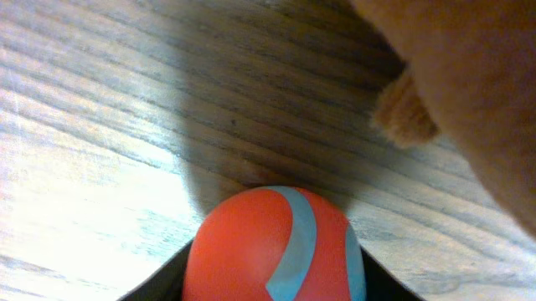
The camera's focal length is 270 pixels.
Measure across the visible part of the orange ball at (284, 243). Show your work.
Real size ≈ 4.3 cm
Edges: (193, 243), (358, 243)
Apparent size = 358 - 193 = 165 px
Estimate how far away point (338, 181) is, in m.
0.10
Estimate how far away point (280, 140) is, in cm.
9.1
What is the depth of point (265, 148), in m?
0.09
